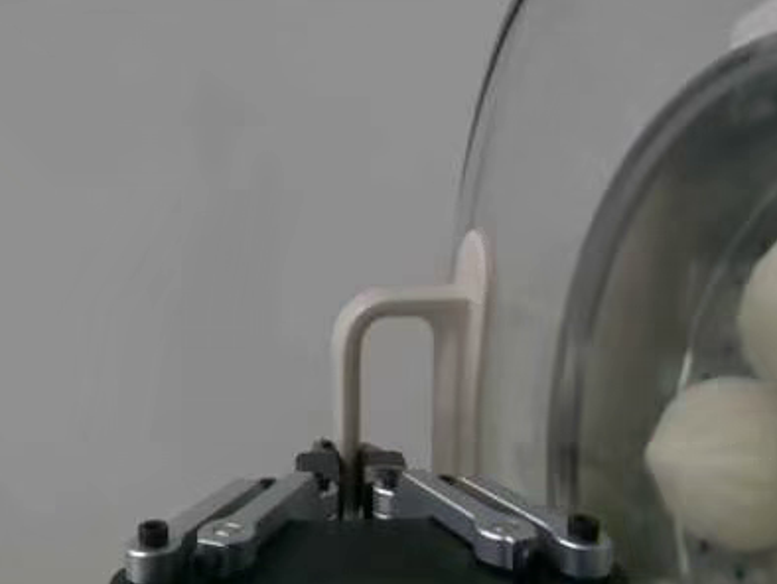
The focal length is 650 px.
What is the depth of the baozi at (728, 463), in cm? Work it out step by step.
Actual size: about 7.3 cm
Opposite edges: (728, 379), (728, 547)
Size in pixels = 547 - 379 = 168 px
Depth = focal length * actual size / size in pixels = 650 * 7.3 / 168 = 28.2 cm
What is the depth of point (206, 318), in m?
0.536
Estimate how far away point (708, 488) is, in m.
0.278
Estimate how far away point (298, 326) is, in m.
0.536
